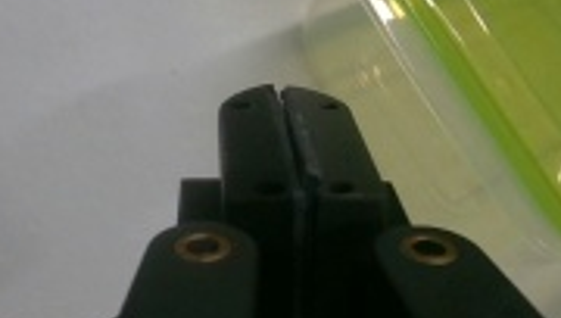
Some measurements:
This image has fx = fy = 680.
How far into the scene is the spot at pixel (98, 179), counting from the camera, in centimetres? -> That's 14.8cm.
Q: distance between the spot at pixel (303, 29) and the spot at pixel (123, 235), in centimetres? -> They're about 8.5cm apart.
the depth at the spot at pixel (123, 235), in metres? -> I'd say 0.145m.
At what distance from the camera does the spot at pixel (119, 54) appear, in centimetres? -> Close to 16.5cm.
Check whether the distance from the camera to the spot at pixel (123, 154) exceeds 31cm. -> nope
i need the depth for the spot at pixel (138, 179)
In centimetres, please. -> Approximately 15.2cm.
